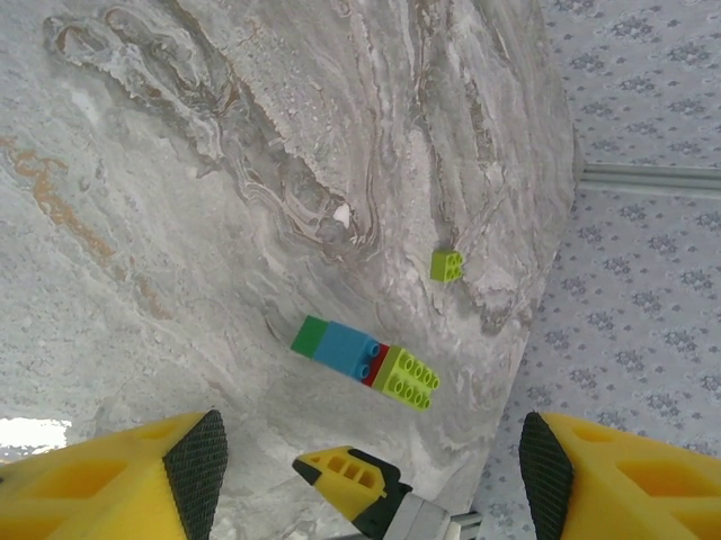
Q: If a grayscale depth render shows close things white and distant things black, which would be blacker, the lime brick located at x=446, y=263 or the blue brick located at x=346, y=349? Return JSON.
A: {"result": "the lime brick"}
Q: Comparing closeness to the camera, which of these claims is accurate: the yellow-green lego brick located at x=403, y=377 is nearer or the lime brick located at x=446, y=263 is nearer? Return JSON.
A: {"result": "the yellow-green lego brick is nearer"}
